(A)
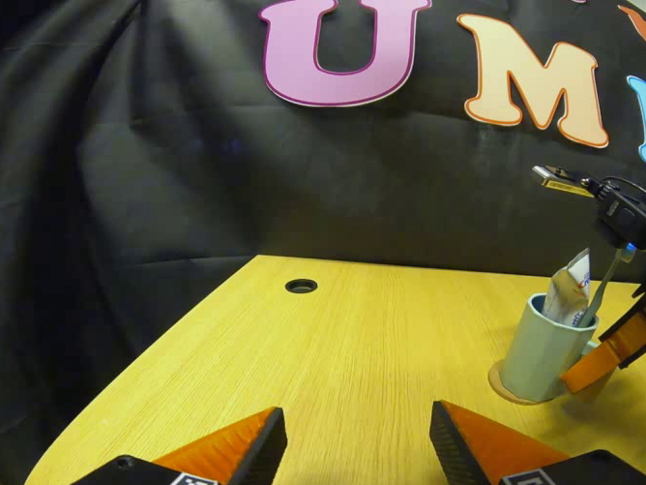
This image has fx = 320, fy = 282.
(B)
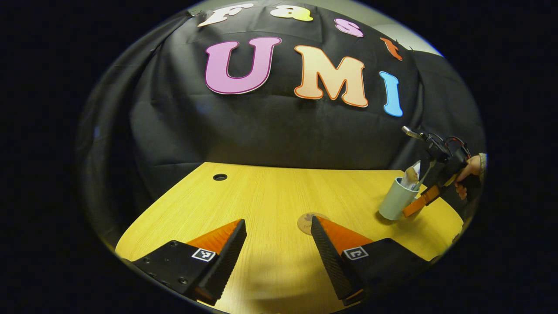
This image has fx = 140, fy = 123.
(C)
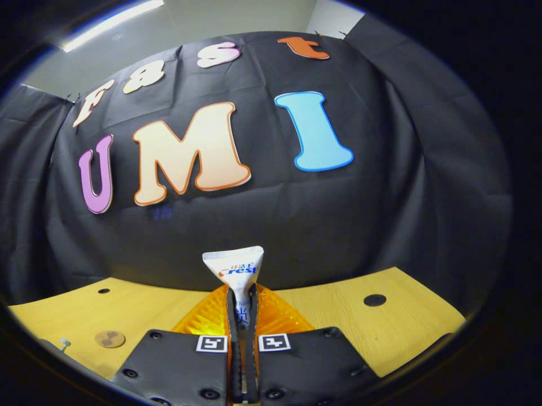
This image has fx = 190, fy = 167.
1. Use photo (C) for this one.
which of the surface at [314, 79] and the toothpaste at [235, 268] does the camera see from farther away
the surface at [314, 79]
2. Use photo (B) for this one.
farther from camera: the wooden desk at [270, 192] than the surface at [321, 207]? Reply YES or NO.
YES
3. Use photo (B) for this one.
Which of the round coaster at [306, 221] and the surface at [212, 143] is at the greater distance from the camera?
the surface at [212, 143]
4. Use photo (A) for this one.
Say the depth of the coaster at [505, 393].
approximately 23.5 centimeters
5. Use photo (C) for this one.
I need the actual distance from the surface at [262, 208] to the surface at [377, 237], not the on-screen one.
approximately 37.9 centimeters
